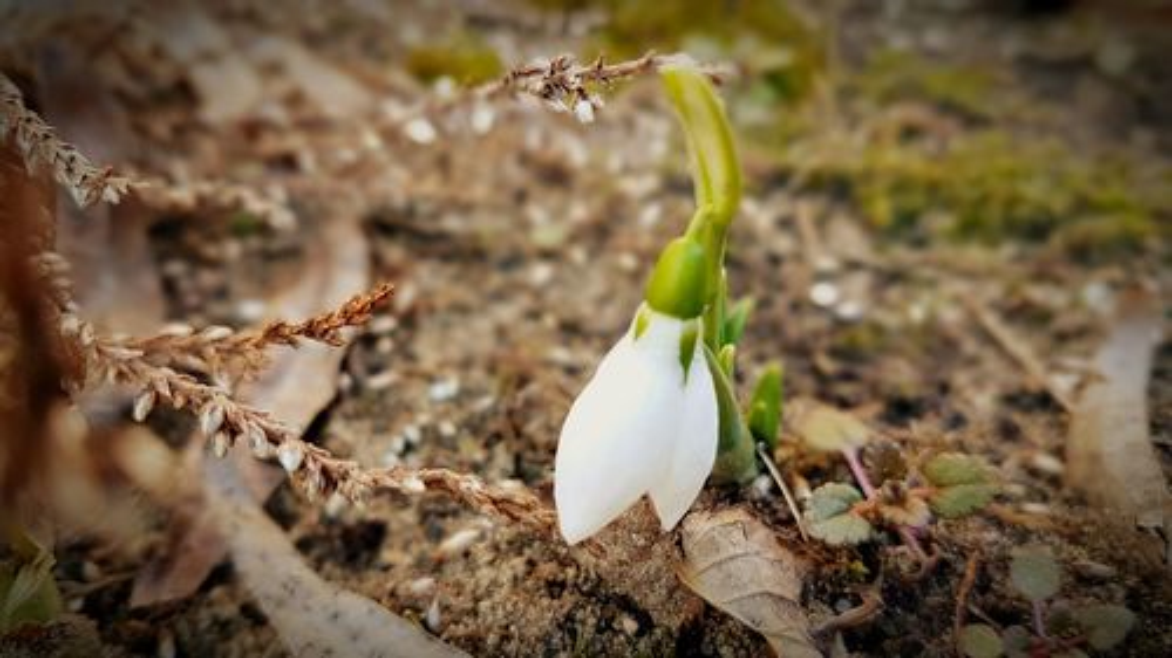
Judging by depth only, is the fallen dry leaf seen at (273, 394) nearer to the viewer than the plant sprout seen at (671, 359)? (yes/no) no
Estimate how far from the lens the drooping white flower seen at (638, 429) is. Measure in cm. approximately 16.4 centimetres
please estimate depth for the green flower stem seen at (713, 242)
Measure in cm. approximately 17.5 centimetres
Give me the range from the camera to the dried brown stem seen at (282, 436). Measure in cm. approximately 17.3 centimetres
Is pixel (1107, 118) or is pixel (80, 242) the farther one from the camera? pixel (1107, 118)
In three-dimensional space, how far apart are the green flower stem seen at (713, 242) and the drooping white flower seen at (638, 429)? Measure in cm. approximately 2.5 centimetres
